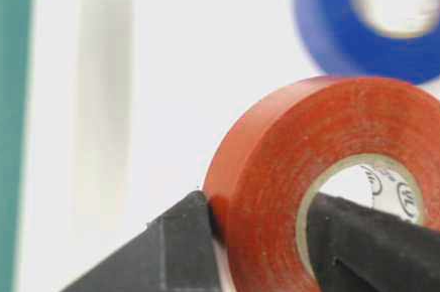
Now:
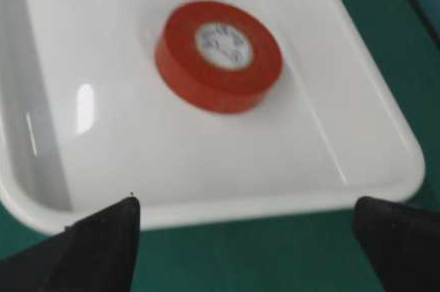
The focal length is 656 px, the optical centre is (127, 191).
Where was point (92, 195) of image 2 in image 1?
out of view
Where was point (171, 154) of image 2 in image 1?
out of view
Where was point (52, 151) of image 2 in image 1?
out of view
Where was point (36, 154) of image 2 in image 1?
out of view
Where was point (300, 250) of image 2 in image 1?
out of view
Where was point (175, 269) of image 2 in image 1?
out of view
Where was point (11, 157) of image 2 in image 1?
out of view
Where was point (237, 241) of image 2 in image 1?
out of view
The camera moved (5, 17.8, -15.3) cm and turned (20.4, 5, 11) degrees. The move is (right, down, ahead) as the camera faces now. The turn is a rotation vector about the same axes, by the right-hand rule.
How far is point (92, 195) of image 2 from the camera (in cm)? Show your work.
Same point in image 1: out of view, so can't triangulate
Estimated depth ~ 33.2 cm
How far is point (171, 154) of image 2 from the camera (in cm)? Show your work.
Same point in image 1: out of view, so can't triangulate
Estimated depth ~ 35.7 cm
